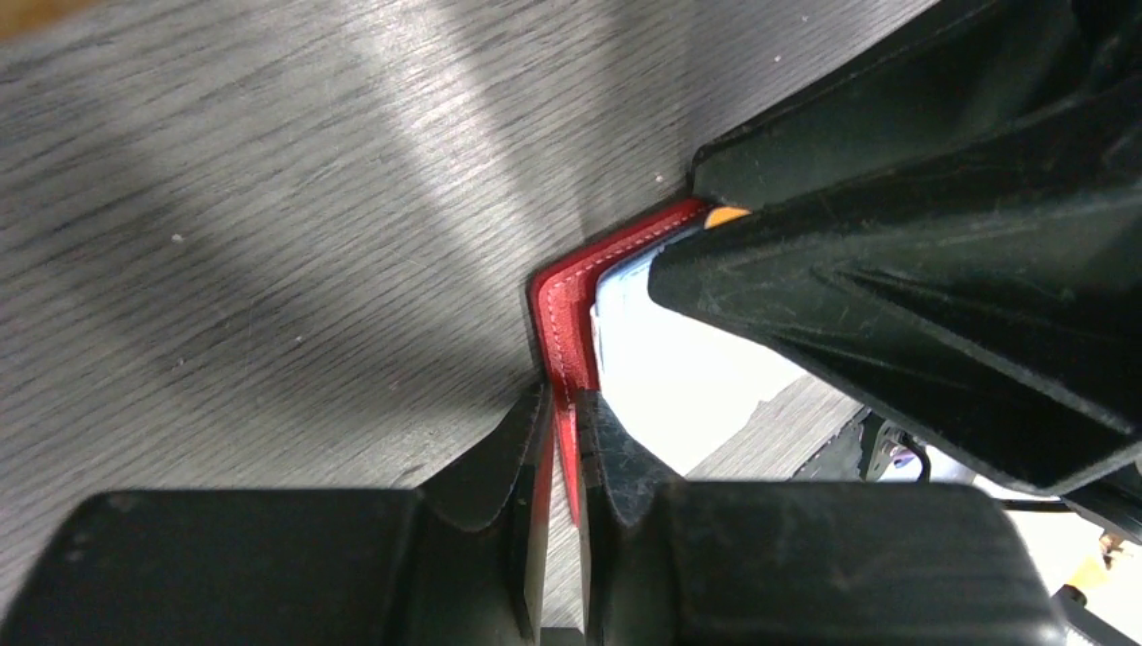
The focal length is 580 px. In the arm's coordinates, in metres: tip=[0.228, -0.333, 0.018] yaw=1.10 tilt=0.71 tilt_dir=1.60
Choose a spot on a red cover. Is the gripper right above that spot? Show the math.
Red cover: pixel (564, 283)
Spot straight below the gripper: (548, 387)
Gap right in the image: about 0.002 m
Gap up in the image: about 0.032 m
Image right, in the arm's axes = (cos(yaw), sin(yaw)) = (cos(1.10), sin(1.10)) = (0.454, 0.891)
Image up, in the arm's axes = (-sin(yaw), cos(yaw)) = (-0.891, 0.454)
Move = gap right * image right + gap up * image up = 0.002 * (0.454, 0.891) + 0.032 * (-0.891, 0.454) = (-0.028, 0.016) m
New position = tip + move = (0.228, -0.333) + (-0.028, 0.016) = (0.200, -0.317) m
Length of the move = sqrt((-0.028)^2 + 0.016^2) = 0.032 m
Lined up (within 0.02 m)? 0.032 >= 0.02, so no
